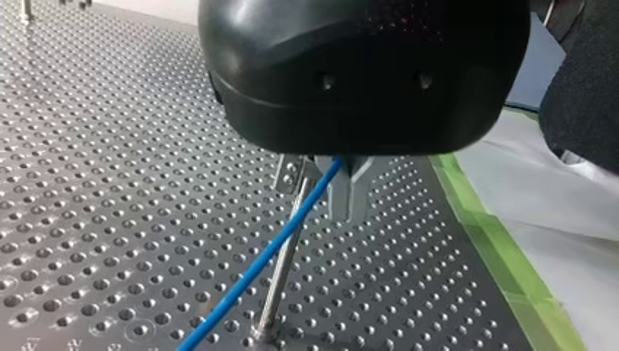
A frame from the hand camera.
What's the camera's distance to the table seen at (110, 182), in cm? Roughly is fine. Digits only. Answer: 35
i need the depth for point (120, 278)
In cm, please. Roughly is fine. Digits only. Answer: 28
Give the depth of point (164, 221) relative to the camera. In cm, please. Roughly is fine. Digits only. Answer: 33
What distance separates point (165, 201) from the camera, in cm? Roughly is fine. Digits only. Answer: 35
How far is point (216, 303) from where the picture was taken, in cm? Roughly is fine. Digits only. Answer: 28
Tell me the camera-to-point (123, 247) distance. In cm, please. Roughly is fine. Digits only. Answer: 30
